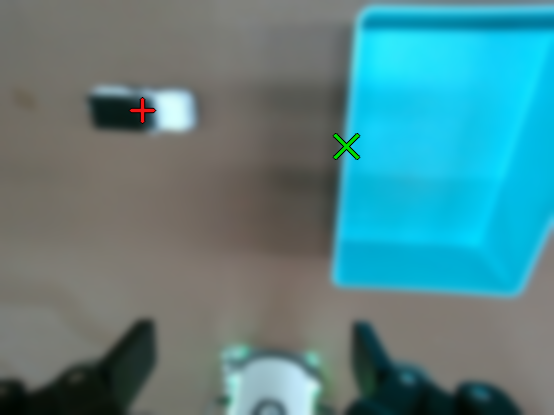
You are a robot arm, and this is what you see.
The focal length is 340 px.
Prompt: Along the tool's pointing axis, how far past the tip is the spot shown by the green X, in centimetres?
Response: 20.4 centimeters.

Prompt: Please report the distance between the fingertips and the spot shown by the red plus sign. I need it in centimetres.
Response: 30.8 centimeters.

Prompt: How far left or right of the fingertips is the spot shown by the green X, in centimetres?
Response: 8.4 centimeters to the right.

